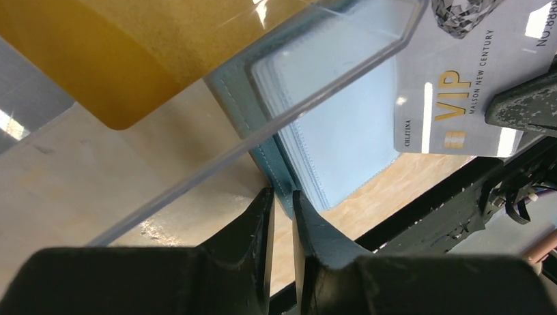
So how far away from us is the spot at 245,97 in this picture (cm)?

I'd say 10.8 centimetres.

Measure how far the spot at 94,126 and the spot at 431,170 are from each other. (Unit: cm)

My estimate is 21.5 centimetres.

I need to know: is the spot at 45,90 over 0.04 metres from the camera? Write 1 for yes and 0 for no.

1

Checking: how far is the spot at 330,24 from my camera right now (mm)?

106 millimetres from the camera.

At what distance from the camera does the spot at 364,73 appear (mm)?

Maybe 122 millimetres.

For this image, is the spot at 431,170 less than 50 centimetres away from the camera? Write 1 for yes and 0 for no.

1

